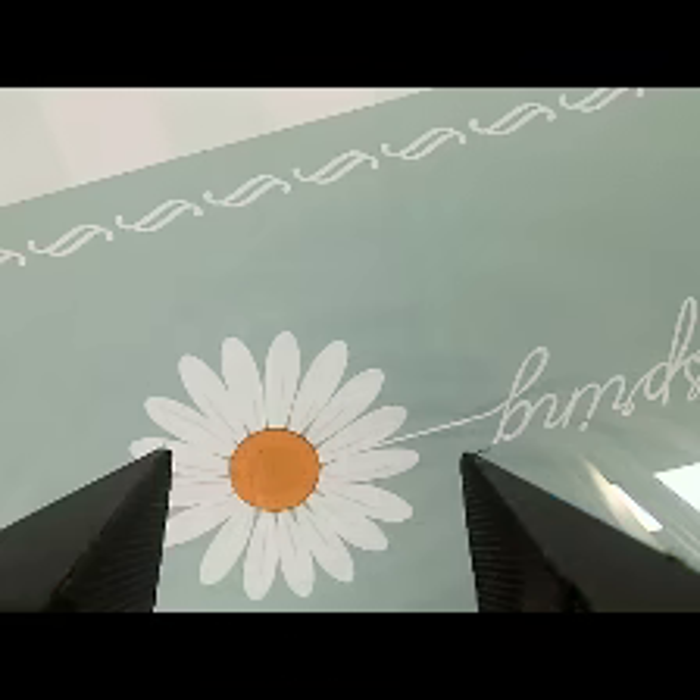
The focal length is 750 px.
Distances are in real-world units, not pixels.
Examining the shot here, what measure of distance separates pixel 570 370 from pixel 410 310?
0.238 feet

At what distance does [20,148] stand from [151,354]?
88mm

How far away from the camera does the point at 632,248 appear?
29.8 centimetres

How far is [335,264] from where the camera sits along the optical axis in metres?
0.289

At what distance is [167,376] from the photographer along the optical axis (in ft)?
0.970

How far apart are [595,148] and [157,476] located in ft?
0.781

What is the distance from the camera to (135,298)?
11.27 inches

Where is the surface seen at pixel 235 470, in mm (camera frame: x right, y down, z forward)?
(-37, 45, 309)

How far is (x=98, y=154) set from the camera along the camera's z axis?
272 millimetres

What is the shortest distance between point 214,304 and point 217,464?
6.6cm

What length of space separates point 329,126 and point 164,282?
0.085 metres

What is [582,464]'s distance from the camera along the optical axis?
12.68 inches

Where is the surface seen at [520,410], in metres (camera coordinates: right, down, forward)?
(0.081, 0.020, 0.313)

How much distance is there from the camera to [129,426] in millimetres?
300

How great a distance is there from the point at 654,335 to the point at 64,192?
0.239 metres

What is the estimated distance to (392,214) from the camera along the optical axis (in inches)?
11.27

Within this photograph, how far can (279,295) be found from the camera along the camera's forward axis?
0.291 metres

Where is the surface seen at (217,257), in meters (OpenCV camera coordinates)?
(-0.041, -0.040, 0.285)
